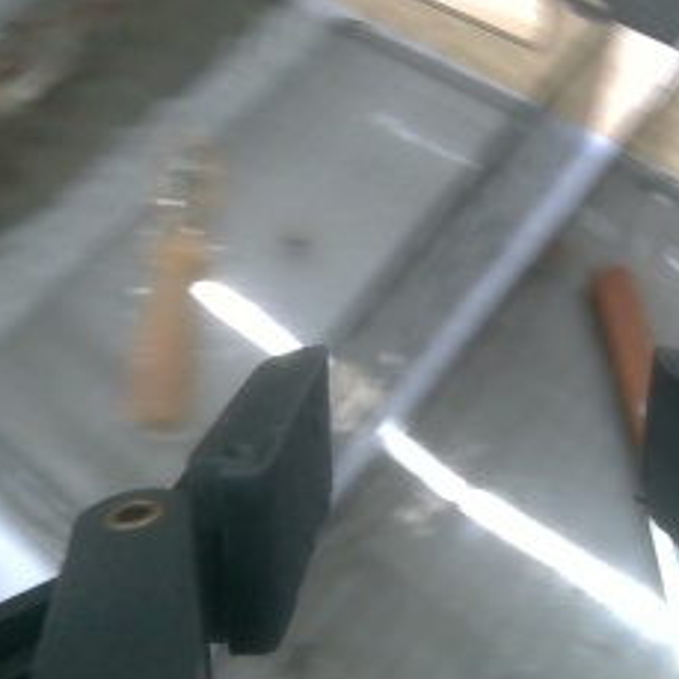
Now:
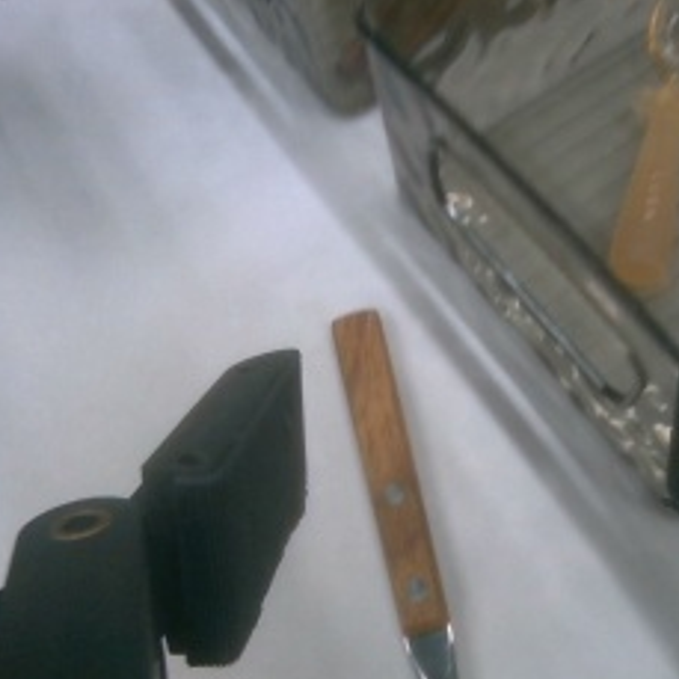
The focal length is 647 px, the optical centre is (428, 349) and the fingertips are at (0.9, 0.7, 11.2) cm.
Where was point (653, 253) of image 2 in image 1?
[162, 394]
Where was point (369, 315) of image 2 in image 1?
out of view
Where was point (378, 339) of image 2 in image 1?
out of view
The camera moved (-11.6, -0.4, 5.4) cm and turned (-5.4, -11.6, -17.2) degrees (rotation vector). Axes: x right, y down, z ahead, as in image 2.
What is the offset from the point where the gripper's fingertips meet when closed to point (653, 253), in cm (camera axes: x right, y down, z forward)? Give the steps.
Match in image 1: (162, 394)
Lens distortion: small
Corrected for the turn = (162, 394) rotated by (5.4, 11.6, 17.2) degrees = (310, 276)
Shift in x = 310 - 653 = -343 px
Pixels from centre = 310 - 428 = -118 px
Depth = (focal length * move right - pixels from centre * move ahead) / shift = (647 * (-11.6) - (-118) * 5.4) / (-343) = (-7505.2 - (-637.2)) / (-343) = -6868 / (-343) = 20.0 cm
Right of the camera = (x - centre x) * depth / focal length = (653 - 428) * 20.0 / 647 = 7.0 cm
Down from the camera = (y - centre y) * depth / focal length = (253 - 349) * 20.0 / 647 = -3.0 cm
From the fingertips = (right, down, depth) - fingertips = (7.0, -3.0, 20.0) - (0.9, 0.7, 11.2) = (6.1, -3.7, 8.8) cm
Is that point where the fingertips would close? no
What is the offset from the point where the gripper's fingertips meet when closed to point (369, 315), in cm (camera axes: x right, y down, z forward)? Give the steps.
Match in image 1: out of view, so can't triangulate
Estimated depth ≈ 20.9 cm
Right of the camera = (x - centre x) * depth / focal length = (369 - 428) * 20.9 / 647 = -1.9 cm
Down from the camera = (y - centre y) * depth / focal length = (315 - 349) * 20.9 / 647 = -1.1 cm
From the fingertips = (right, down, depth) - fingertips = (-1.9, -1.1, 20.9) - (0.9, 0.7, 11.2) = (-2.8, -1.8, 9.7) cm
Is that point where the fingertips would close? no
